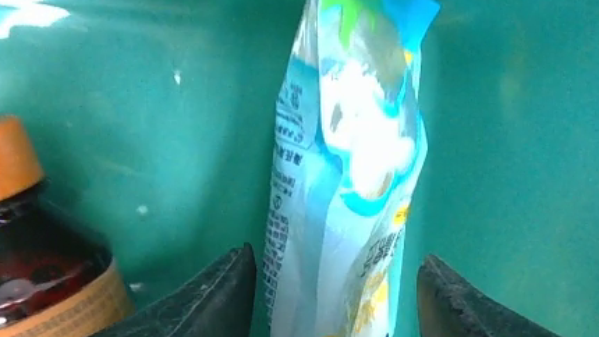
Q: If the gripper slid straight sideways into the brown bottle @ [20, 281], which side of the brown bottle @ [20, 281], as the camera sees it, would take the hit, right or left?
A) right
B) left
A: A) right
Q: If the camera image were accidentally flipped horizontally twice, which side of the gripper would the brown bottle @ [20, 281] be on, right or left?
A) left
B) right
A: A) left
